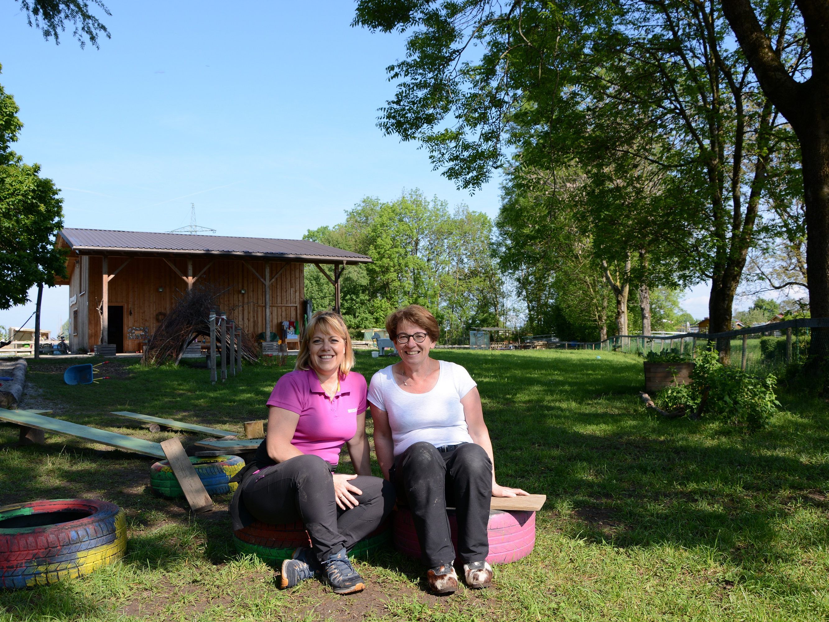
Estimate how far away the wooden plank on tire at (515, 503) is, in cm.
325.0
